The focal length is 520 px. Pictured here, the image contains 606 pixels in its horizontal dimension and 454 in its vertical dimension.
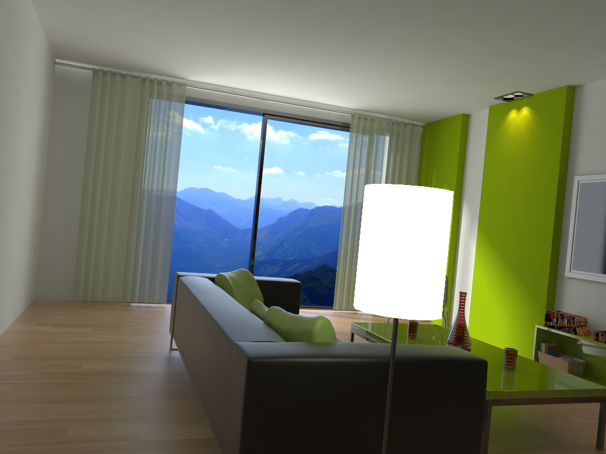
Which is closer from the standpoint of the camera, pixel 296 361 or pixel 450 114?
pixel 296 361

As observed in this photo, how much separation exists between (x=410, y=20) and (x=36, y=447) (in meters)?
3.48

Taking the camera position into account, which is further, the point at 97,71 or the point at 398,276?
the point at 97,71

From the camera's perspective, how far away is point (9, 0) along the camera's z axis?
3421mm

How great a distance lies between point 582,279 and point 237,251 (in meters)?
9.05

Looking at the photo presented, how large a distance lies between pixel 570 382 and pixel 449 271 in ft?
11.6

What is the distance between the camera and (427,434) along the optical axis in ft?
6.66

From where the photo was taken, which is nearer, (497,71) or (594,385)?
(594,385)

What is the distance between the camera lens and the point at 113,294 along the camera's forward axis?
5921 millimetres

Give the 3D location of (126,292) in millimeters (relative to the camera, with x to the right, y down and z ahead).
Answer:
(-2005, 742, 5956)

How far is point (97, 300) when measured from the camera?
5.85 m

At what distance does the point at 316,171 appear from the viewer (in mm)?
12916

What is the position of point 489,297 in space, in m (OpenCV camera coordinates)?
(2.03, 0.76, 5.70)

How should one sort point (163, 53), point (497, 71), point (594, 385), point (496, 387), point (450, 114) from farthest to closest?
point (450, 114) > point (163, 53) > point (497, 71) > point (594, 385) > point (496, 387)

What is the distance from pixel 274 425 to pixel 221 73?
4.58 meters

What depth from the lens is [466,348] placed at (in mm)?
3121

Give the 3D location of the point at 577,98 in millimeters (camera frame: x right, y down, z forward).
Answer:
(2585, -1213, 4946)

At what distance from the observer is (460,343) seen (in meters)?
3.45

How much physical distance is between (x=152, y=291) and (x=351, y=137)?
314cm

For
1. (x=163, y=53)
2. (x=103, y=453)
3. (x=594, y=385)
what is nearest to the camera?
(x=103, y=453)

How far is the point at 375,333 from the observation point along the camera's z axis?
3.87 meters

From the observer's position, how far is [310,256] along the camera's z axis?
12.9m

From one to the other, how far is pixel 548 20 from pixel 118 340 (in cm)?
403
